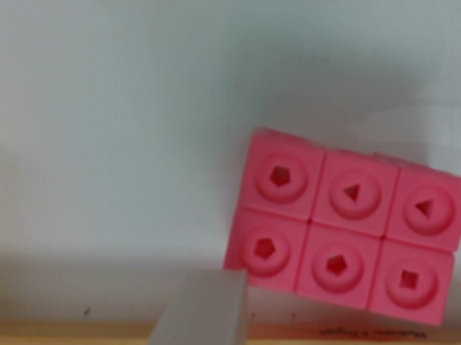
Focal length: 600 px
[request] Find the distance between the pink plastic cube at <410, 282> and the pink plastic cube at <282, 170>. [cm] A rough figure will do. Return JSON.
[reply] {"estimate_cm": 5}
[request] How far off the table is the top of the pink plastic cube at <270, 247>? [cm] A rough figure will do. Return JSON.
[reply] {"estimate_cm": 4}
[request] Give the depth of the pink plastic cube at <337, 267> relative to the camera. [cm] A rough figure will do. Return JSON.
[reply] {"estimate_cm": 16}
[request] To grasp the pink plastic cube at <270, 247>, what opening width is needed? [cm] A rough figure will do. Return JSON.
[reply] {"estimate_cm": 2}
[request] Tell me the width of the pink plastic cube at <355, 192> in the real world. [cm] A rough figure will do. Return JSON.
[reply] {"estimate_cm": 2}
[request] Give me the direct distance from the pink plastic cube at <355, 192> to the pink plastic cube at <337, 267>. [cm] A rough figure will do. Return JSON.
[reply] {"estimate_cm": 2}
